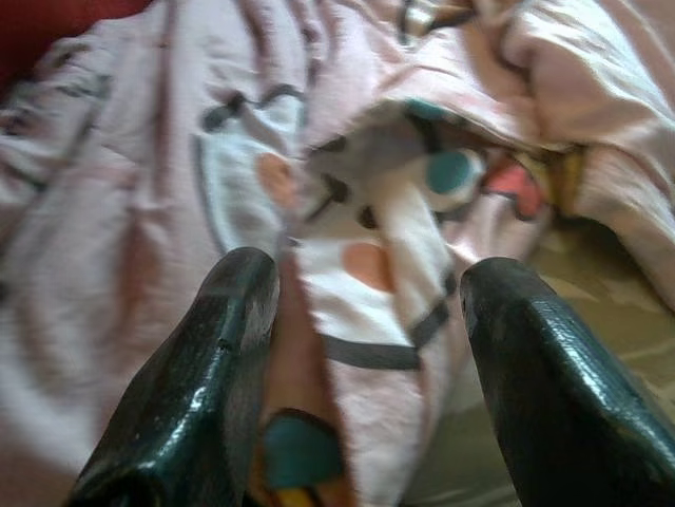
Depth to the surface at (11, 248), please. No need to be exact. Relative to the camera, the surface at (11, 248) sits at a depth of 19 cm.
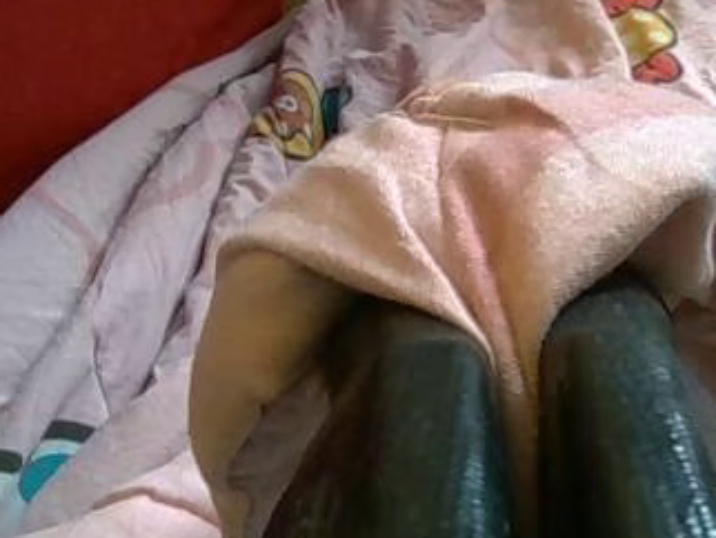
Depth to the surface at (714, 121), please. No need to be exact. Relative to the camera, the surface at (714, 121) sits at a depth of 10 cm.
